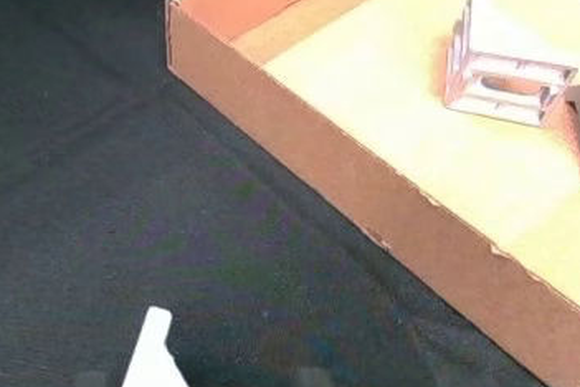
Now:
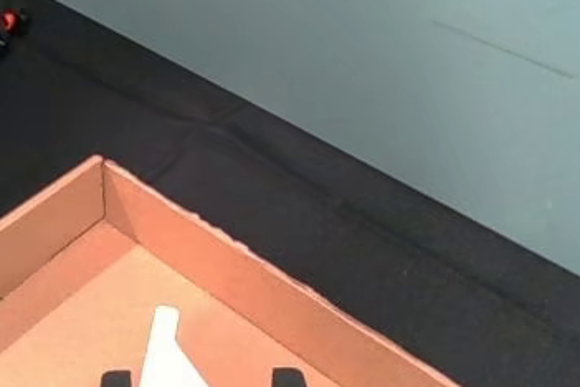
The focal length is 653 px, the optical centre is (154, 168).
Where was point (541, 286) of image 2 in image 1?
out of view
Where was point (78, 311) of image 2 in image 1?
out of view
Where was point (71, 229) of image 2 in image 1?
out of view
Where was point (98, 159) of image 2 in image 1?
out of view
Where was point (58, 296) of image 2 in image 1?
out of view
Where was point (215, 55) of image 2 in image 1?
out of view
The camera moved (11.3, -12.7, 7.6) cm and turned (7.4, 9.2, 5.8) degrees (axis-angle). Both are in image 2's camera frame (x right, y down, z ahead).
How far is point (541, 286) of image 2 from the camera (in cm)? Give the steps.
Same point in image 1: out of view, so can't triangulate
Estimated depth ≈ 30.7 cm
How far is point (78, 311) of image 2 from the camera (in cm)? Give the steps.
Same point in image 1: out of view, so can't triangulate
Estimated depth ≈ 28.5 cm
